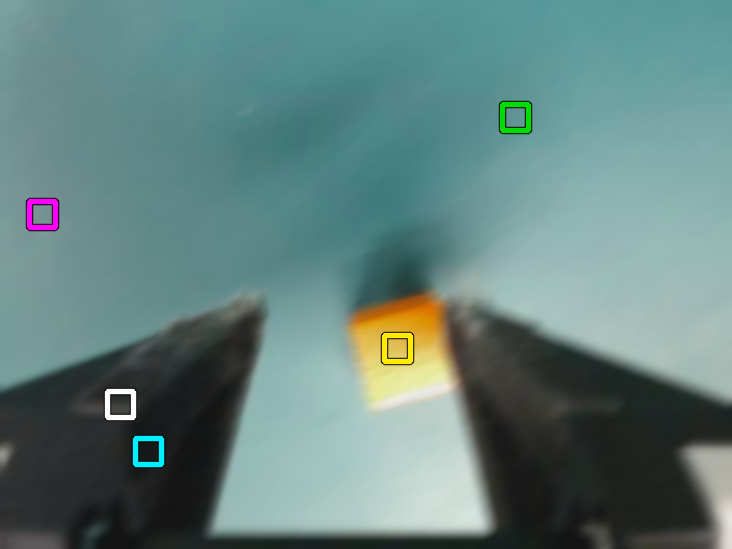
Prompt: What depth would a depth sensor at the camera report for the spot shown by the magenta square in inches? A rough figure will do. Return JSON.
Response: {"result_in": 9}

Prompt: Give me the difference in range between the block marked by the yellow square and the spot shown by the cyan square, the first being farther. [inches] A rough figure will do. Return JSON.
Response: {"result_in": 4}

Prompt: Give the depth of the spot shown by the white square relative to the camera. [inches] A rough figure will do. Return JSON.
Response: {"result_in": 4}

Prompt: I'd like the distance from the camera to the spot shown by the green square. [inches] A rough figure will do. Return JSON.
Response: {"result_in": 9}

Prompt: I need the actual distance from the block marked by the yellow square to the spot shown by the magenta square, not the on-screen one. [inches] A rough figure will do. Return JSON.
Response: {"result_in": 5}

